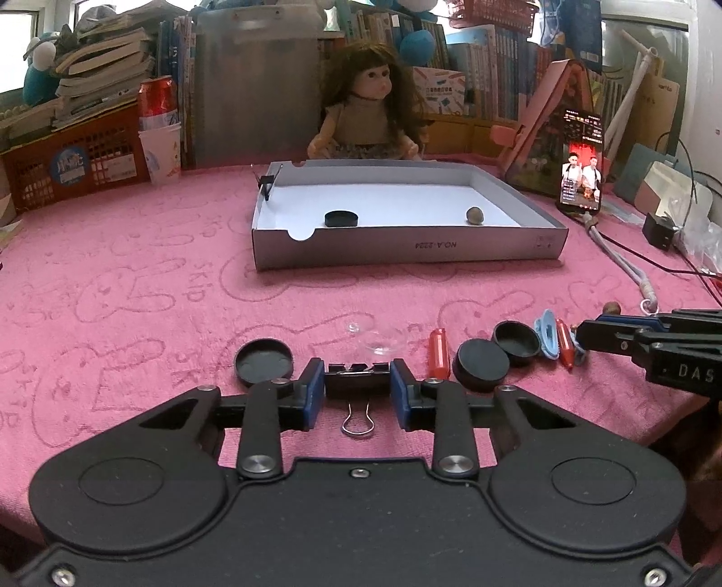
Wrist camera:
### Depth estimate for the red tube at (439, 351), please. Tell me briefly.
The depth of the red tube at (439, 351) is 0.187 metres.

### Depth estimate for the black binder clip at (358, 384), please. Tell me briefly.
The depth of the black binder clip at (358, 384) is 0.157 metres.

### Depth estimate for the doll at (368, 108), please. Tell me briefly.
The depth of the doll at (368, 108) is 0.503 metres.

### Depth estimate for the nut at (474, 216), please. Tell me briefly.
The depth of the nut at (474, 216) is 0.363 metres.

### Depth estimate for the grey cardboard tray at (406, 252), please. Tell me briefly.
The depth of the grey cardboard tray at (406, 252) is 0.277 metres.

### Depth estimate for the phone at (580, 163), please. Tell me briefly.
The depth of the phone at (580, 163) is 0.422 metres.

